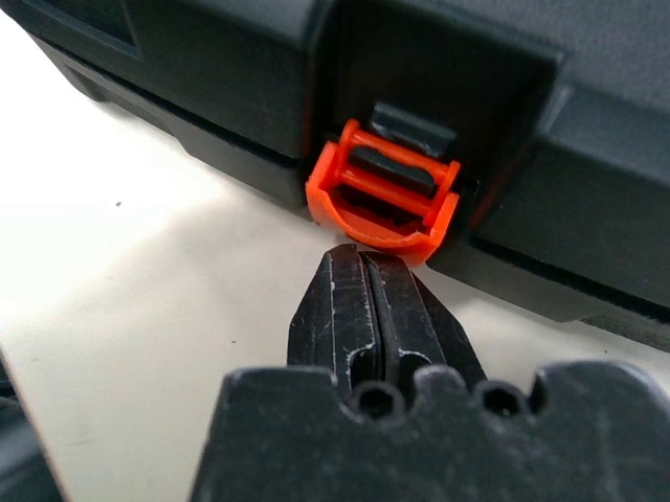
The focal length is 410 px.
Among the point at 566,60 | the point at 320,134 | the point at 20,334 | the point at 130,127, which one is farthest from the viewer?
the point at 130,127

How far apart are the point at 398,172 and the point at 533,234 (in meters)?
0.03

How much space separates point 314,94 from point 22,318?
9.4cm

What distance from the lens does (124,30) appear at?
78mm

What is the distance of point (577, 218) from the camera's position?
6.5cm

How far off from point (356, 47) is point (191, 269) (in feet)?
0.24

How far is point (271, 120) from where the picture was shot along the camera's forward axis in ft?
0.25

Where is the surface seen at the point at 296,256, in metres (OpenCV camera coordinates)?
(-0.009, 0.002, 0.112)

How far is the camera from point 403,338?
6.3cm

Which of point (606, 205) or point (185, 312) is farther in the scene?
point (185, 312)

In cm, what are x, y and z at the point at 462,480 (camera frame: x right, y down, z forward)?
(1.3, 2.3, 4.1)

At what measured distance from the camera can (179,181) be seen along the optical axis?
121 mm

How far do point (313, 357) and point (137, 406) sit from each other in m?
0.06

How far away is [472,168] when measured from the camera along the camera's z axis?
0.08 metres

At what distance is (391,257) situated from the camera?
0.09 m

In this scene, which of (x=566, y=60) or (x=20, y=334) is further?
(x=20, y=334)

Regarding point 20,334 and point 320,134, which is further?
point 20,334

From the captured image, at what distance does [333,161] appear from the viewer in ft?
0.26

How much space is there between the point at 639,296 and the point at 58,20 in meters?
0.12

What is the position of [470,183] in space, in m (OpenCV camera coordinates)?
(0.026, -0.012, 0.080)

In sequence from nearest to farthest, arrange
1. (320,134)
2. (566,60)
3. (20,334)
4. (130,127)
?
(566,60) < (320,134) < (20,334) < (130,127)

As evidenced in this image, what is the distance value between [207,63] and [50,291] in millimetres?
77

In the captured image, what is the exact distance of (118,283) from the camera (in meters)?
0.11
